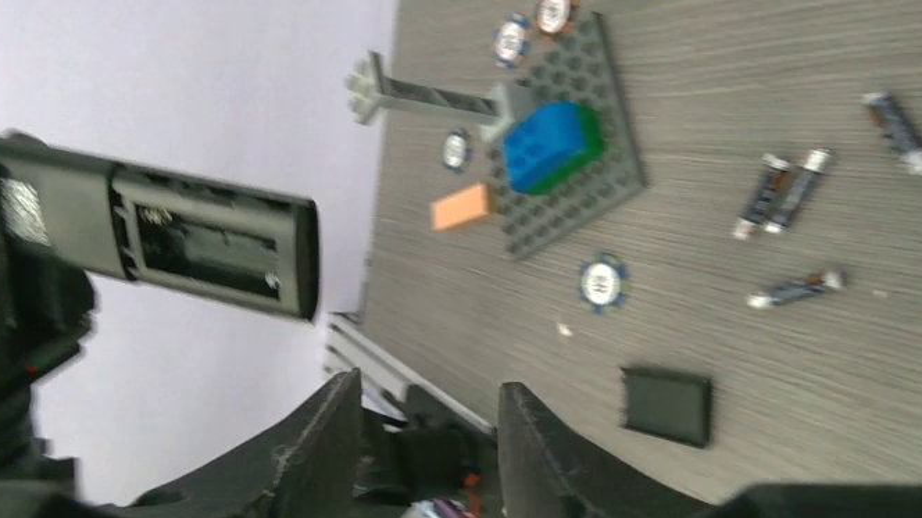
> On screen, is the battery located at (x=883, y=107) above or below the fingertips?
Above
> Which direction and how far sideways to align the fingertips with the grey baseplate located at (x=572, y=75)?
9.1 cm right
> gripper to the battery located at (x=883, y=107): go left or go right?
Right
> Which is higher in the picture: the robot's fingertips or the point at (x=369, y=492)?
The robot's fingertips
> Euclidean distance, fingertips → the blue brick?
Approx. 26.5 cm
